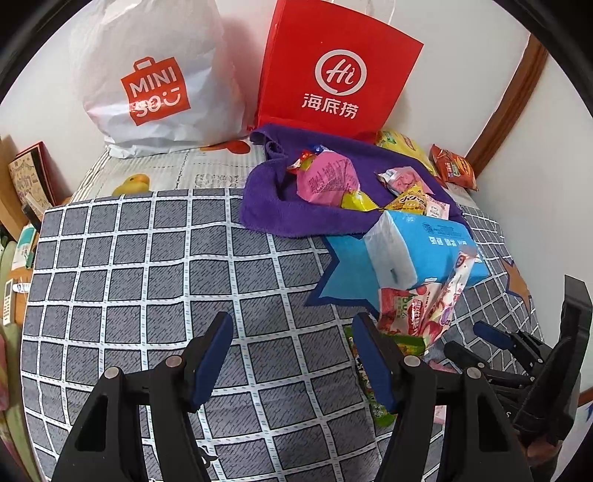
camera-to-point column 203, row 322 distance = 16.9 centimetres
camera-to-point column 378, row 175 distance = 34.4 centimetres
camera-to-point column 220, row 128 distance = 30.0 centimetres
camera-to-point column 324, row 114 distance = 32.5 centimetres
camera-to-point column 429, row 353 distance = 19.4 centimetres
